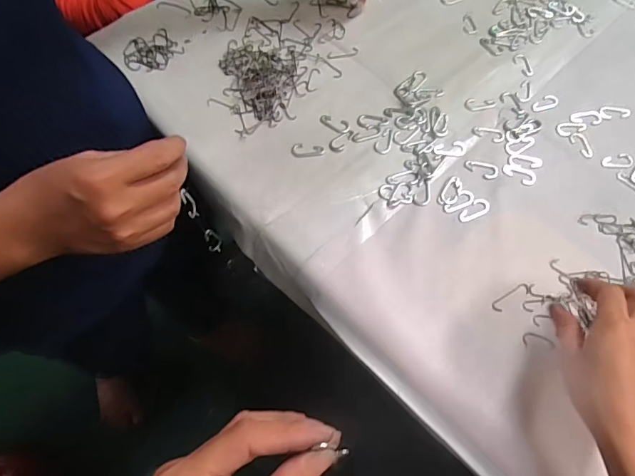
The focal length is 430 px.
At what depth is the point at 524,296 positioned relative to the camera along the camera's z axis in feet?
1.331

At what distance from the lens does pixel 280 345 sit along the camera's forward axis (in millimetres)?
1205

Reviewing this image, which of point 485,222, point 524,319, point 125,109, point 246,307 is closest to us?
point 524,319

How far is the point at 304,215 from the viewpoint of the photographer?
0.457 meters

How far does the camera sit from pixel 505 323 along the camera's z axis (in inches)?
15.56

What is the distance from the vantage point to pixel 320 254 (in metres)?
0.436

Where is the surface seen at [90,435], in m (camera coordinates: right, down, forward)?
(-0.557, 0.486, 1.101)

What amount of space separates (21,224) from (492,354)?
380 mm

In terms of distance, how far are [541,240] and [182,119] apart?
16.83 inches

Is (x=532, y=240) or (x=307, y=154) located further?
(x=307, y=154)

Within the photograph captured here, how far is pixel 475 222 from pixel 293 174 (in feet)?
0.668

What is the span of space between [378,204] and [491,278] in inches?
5.45

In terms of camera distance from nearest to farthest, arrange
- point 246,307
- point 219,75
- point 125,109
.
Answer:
point 125,109 → point 219,75 → point 246,307

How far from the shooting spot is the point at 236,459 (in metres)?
0.206

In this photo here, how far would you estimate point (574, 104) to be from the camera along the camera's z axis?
1.672ft

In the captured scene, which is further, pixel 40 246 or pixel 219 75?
pixel 219 75

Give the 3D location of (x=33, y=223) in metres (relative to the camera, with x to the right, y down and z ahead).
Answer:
(-0.187, -0.010, 0.298)

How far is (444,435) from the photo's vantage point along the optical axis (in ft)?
1.183

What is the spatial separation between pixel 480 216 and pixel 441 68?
0.712 ft

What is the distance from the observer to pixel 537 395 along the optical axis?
36.5 cm

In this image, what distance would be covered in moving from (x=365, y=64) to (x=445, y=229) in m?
0.251

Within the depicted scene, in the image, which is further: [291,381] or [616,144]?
[291,381]

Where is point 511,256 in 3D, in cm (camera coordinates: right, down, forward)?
(19.8, 1.8, 42.8)
